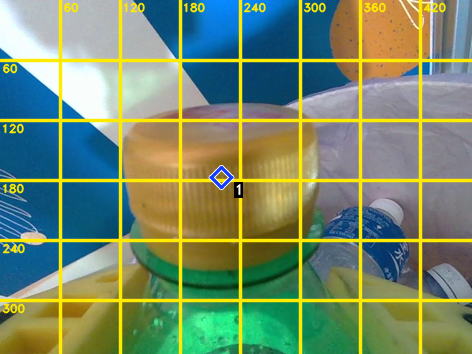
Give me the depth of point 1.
5.4 centimetres

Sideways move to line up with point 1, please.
left by 0.4 centimetres

